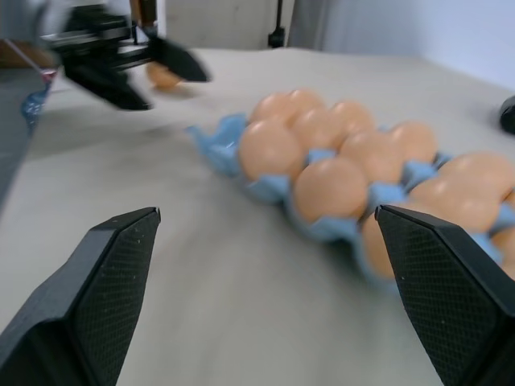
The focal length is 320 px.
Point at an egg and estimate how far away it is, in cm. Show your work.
Pixel: (330, 188)
Edges: (293, 193), (366, 186)
Apparent span = sqrt((366 - 293)^2 + (193 - 186)^2) = 73 px
True span: about 4.0 cm
Depth = focal length * true span / apparent span = 320 * 4.0 / 73 = 17.5 cm
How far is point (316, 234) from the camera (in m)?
0.177
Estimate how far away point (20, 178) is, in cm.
21.8
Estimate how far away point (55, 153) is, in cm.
24.8
